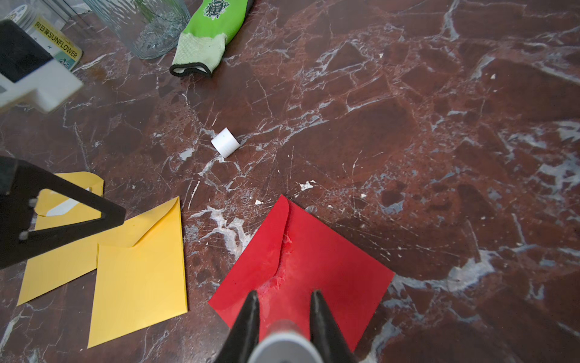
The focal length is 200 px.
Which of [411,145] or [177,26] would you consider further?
[177,26]

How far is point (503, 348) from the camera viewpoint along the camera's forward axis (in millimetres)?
126

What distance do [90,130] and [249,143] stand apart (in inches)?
11.34

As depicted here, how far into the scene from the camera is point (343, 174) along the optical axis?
193 mm

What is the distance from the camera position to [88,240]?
24.4 cm

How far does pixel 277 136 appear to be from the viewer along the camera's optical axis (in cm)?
22.9

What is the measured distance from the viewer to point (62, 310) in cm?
21.9

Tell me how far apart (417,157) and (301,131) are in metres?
0.112

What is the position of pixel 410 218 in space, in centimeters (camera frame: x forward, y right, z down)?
(16.5, 10.3, 2.7)

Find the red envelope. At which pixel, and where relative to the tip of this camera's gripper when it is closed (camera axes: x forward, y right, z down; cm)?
[301, 251], offset (7.9, 1.5, 0.4)

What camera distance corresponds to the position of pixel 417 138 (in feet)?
0.613

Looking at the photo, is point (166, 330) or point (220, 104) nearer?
point (166, 330)

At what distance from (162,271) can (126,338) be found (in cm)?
6.0

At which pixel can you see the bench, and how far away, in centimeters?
(439, 125), 18.6 centimeters

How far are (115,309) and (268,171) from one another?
0.654ft

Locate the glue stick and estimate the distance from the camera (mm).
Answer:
[284,333], 72 mm

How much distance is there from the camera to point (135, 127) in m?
0.301

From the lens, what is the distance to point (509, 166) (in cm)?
16.1

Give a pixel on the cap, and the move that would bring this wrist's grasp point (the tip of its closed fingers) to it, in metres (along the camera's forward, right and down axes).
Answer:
(225, 142), offset (0.123, -0.062, -0.090)

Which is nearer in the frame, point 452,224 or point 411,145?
point 452,224

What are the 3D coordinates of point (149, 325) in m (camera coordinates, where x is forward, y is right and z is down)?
(0.188, -0.123, 0.123)
